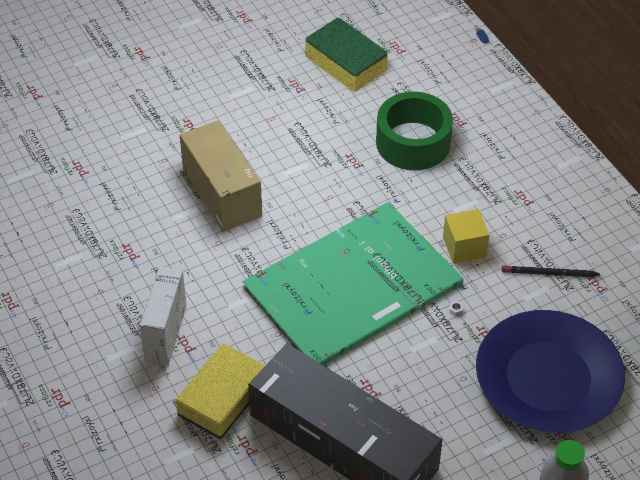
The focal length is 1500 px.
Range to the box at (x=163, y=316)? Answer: From the viewpoint of this photo, the box at (x=163, y=316) is 1.75m away.
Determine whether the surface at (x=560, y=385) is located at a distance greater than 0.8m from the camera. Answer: Yes.
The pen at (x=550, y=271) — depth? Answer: The camera is separated from the pen at (x=550, y=271) by 1.88m.
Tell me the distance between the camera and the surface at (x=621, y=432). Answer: Along the camera's viewing axis, the surface at (x=621, y=432) is 1.74m out.
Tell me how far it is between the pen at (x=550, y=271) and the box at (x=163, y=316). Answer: Measured in 3D, the distance from the pen at (x=550, y=271) to the box at (x=163, y=316) is 0.49m.
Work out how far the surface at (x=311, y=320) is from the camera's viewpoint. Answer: The camera depth at the surface at (x=311, y=320) is 1.83m.
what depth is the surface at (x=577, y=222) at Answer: The z-distance from the camera to the surface at (x=577, y=222) is 1.94m.
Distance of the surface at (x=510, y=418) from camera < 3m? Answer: Yes.
